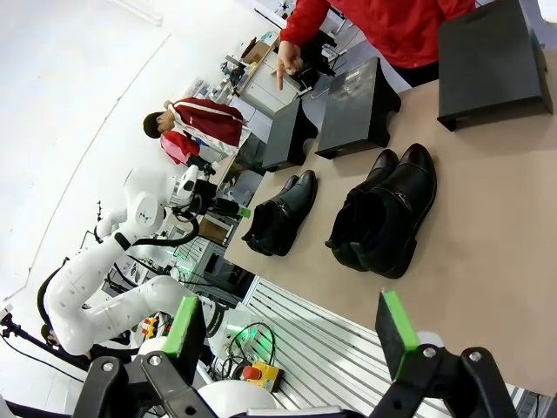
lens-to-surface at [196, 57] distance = 459 cm
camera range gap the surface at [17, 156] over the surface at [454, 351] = 309 cm
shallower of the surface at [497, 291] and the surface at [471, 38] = The surface at [497, 291]
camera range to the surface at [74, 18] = 360 cm
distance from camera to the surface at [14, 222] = 344 cm
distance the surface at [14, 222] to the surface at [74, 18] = 333 cm
